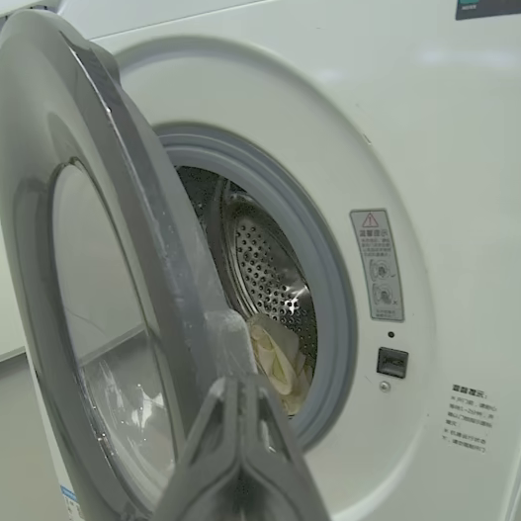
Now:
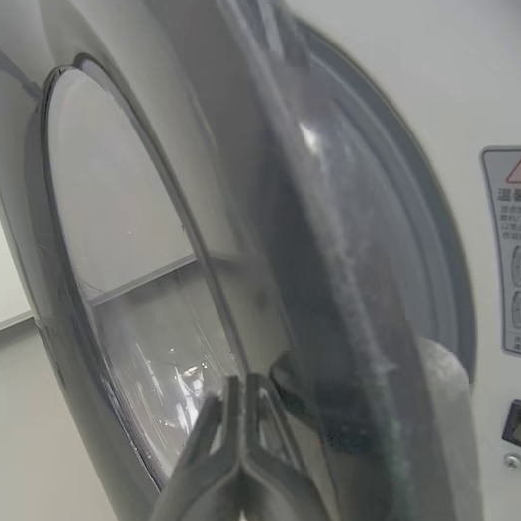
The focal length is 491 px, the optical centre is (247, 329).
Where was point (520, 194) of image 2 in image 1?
[369, 232]
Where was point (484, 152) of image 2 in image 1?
[351, 212]
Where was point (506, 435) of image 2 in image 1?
[378, 370]
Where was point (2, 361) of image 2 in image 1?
out of view
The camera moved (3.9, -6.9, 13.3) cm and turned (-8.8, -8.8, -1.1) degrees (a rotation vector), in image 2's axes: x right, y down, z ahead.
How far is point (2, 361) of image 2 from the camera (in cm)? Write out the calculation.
In image 1: out of view, so can't triangulate
Estimated depth ~ 116.2 cm
